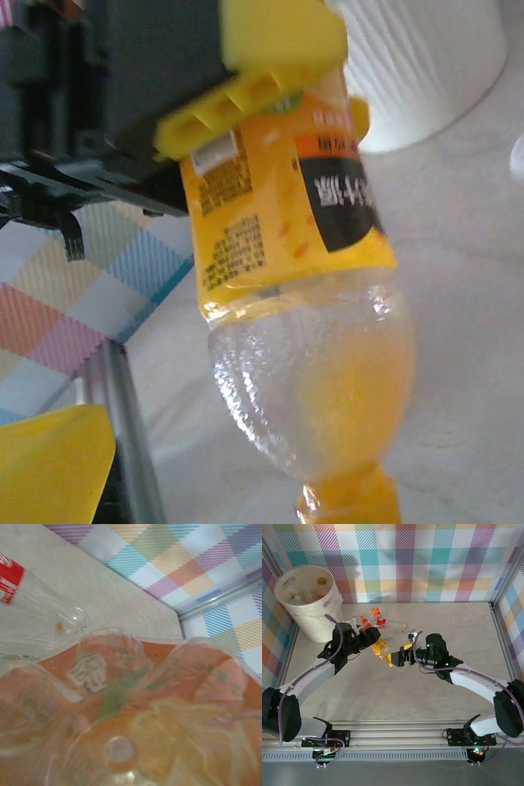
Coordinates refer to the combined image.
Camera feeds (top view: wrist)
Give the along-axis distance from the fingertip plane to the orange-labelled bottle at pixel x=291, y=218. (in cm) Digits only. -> 4.3
